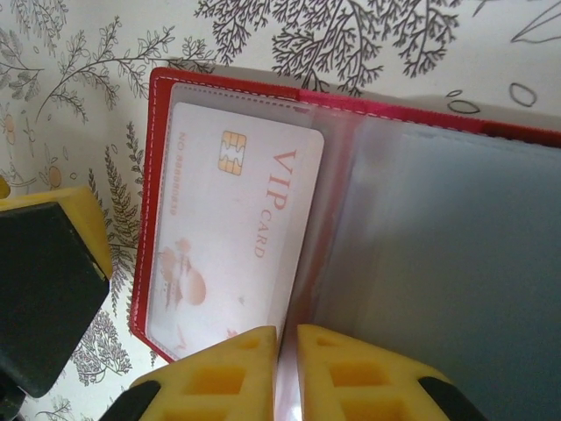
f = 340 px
Query: which one closer to camera, the credit card near (232,238) or the red card holder near (438,264)?
Result: the red card holder
Query: From the camera's point of view, which is nearer: pixel (272,89) or pixel (269,367)?
Result: pixel (269,367)
Query: From the camera's point of view, how much farther is pixel (110,241) than pixel (19,258) (m)?
Result: 0.058 m
Query: Depth ordering question: pixel (81,259) in front of pixel (352,368) relative to the camera? (Y/N)
Result: N
Query: Find the depth of pixel (188,283). Answer in m.
Result: 0.125 m
